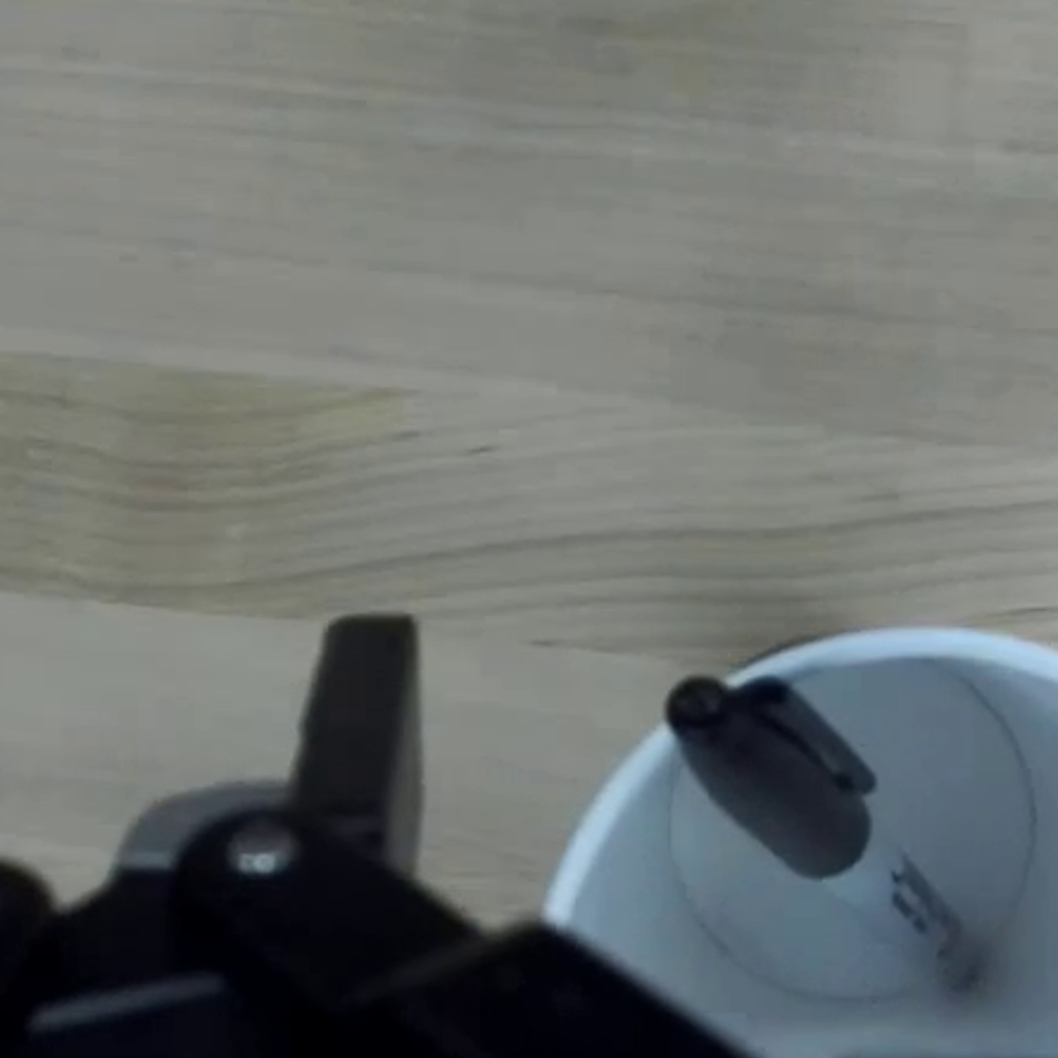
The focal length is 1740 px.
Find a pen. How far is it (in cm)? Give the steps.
Location: (773, 764)
Opposite edges: (790, 868), (874, 784)
Size in the image = sqrt((874 - 790)^2 + (868 - 784)^2) = 119 px
True size ≈ 1.4 cm
Depth = focal length * true size / size in the image = 1740 * 1.4 / 119 = 20.5 cm
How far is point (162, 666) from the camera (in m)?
0.31
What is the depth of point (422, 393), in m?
0.30
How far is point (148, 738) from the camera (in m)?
0.31
